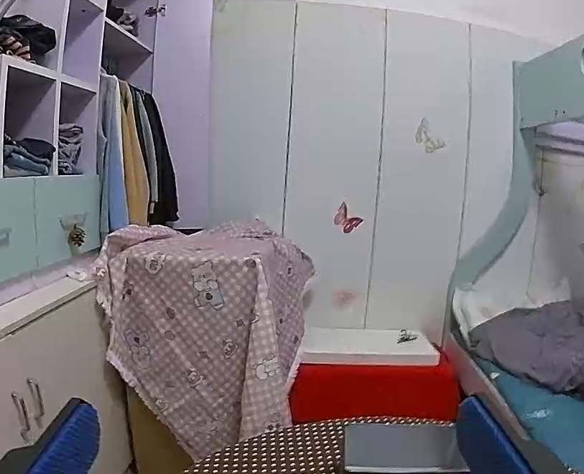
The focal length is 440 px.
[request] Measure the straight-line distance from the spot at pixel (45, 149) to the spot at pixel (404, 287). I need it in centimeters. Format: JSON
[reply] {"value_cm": 152.0}
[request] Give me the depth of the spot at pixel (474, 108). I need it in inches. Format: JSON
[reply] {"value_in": 71.1}
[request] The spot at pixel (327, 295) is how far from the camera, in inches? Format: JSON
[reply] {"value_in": 76.2}
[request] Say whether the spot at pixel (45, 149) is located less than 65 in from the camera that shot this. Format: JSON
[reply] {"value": true}
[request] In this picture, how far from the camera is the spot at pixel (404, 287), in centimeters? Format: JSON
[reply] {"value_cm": 192.0}
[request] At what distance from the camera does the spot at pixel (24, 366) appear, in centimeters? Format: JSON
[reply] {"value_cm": 78.1}
